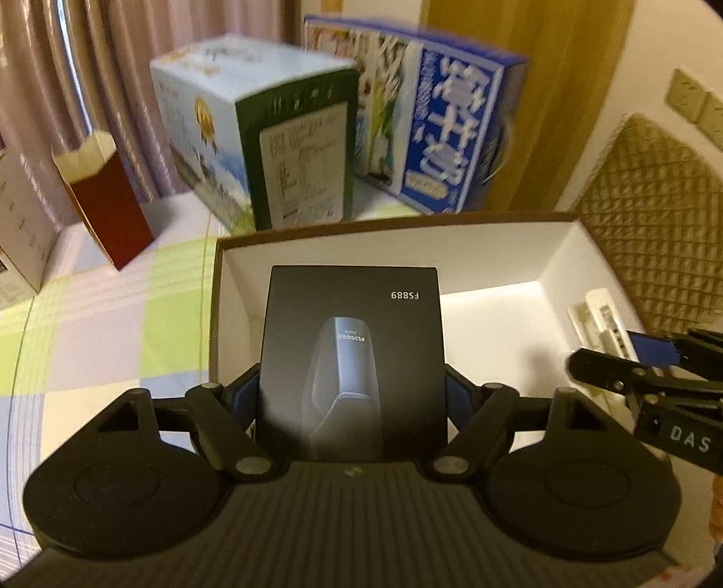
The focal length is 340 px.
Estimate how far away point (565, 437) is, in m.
0.062
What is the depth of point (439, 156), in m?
0.355
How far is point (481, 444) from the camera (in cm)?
6.7
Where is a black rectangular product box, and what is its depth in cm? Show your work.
Pixel: (352, 352)
Edge pixels: (261, 362), (444, 365)
Apparent size = √((444 - 261)² + (365 - 362)²) = 183 px
True size ≈ 7.4 cm
Distance = focal length × true size / apparent size = 340 × 7.4 / 183 = 13.7 cm
